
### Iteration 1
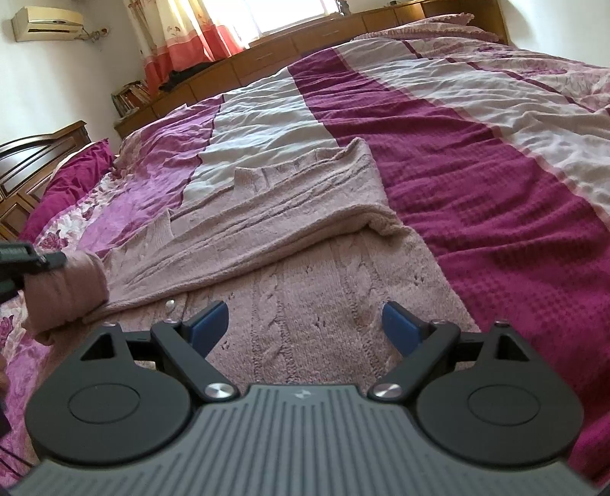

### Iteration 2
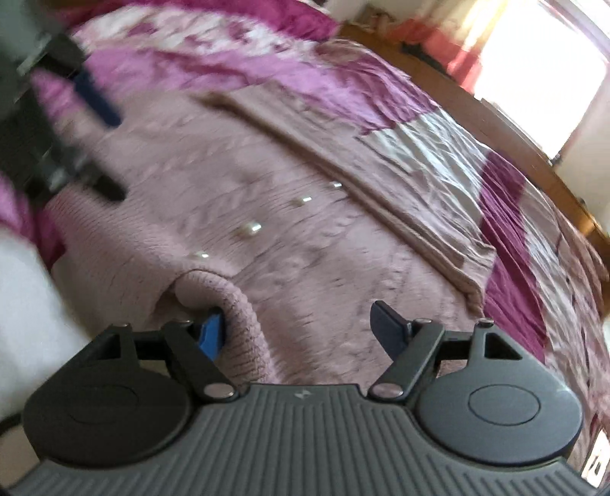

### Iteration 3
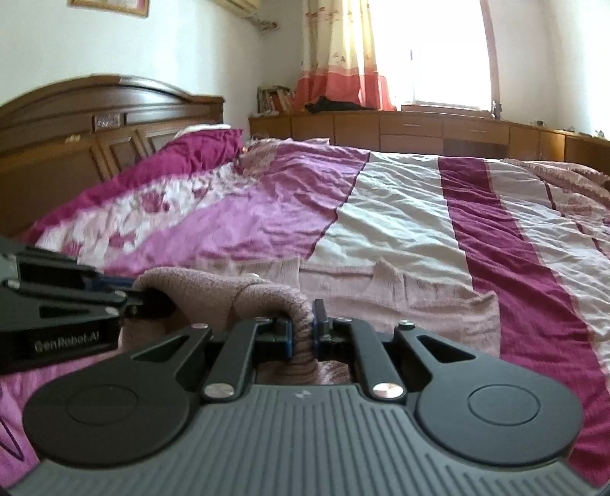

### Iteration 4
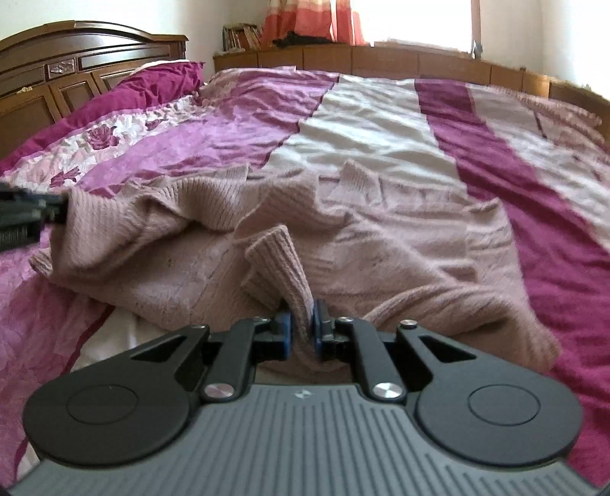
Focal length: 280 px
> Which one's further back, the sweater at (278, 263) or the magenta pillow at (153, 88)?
magenta pillow
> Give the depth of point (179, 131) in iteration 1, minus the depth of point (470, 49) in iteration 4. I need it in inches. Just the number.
-38.4
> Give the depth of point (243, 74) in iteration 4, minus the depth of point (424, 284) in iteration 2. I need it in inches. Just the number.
32.1
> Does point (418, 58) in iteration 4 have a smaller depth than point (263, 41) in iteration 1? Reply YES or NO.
YES
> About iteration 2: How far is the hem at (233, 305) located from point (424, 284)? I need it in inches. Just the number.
8.5
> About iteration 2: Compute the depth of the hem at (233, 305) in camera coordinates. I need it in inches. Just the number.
4.8
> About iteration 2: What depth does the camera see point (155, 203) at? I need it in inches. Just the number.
8.0
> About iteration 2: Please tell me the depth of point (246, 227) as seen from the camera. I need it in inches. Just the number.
8.9
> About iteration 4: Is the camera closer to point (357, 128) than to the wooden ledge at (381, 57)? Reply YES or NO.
YES
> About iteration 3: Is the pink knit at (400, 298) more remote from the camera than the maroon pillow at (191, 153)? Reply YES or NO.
NO
